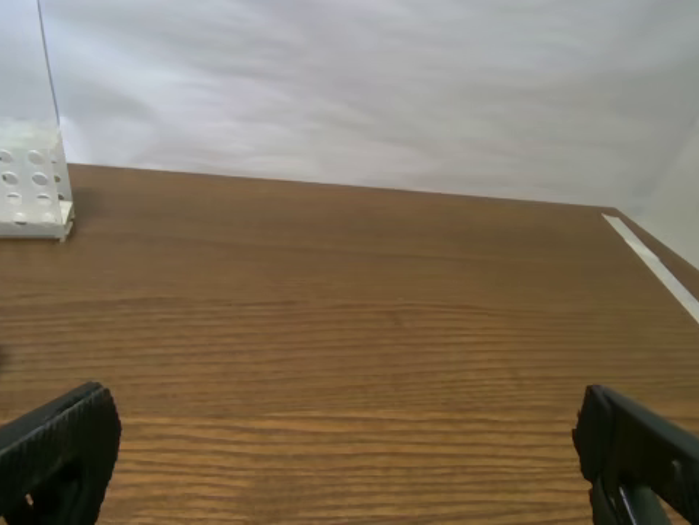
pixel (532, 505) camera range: 11.2 inches
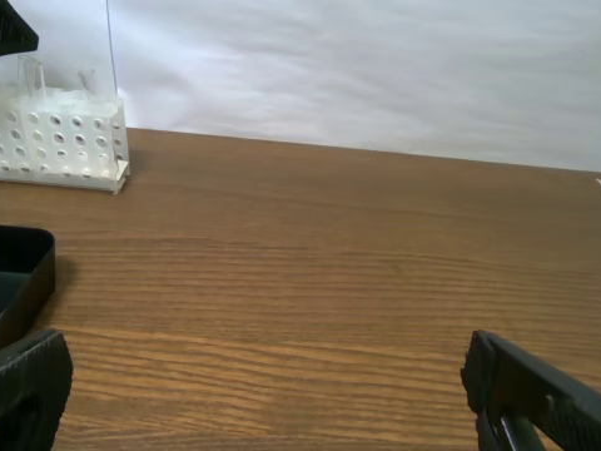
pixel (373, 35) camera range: 21.8 inches
